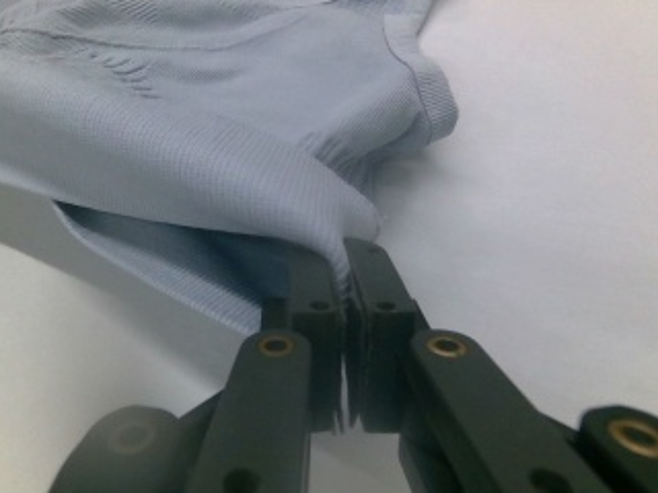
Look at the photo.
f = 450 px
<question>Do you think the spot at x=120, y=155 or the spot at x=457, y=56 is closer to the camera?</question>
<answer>spot at x=120, y=155</answer>
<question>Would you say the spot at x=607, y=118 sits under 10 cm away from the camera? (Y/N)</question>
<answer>N</answer>
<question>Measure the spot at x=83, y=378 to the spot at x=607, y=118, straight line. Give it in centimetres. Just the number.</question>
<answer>23.5</answer>
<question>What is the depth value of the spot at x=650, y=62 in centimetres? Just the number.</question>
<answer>23.1</answer>
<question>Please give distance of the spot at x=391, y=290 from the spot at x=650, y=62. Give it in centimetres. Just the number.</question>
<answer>22.9</answer>
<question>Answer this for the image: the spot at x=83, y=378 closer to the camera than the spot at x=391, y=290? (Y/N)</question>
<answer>N</answer>
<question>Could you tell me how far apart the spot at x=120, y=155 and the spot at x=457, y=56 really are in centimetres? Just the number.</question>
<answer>18.9</answer>
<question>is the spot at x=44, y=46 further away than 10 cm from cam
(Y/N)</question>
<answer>Y</answer>
